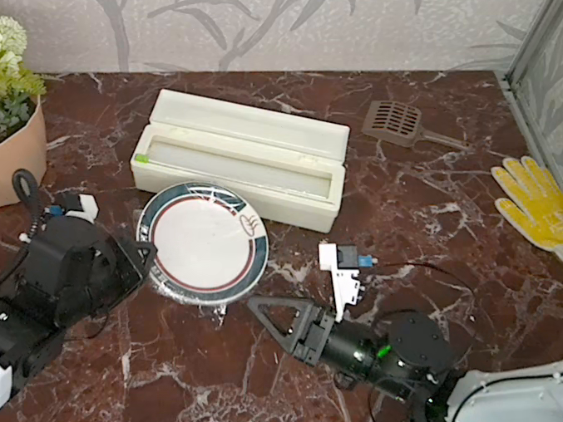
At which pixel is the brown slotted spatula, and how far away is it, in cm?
(396, 121), 112.7 cm
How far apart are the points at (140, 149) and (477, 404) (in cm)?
60.8
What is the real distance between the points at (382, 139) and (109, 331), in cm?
59.4
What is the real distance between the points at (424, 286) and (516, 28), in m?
0.565
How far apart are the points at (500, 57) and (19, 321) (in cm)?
107.9
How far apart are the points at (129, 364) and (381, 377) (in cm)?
37.2
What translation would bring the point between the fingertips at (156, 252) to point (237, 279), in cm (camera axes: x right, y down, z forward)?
10.7, 3.6, -0.2
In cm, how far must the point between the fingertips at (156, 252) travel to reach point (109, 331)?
17.8
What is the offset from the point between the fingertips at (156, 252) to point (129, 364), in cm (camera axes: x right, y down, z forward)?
-4.3, 17.3, 6.1
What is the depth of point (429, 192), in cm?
106.5
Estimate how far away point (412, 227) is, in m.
1.016
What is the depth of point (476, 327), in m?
0.901
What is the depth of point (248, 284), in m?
0.801
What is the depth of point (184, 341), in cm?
89.6
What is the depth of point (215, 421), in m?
0.821
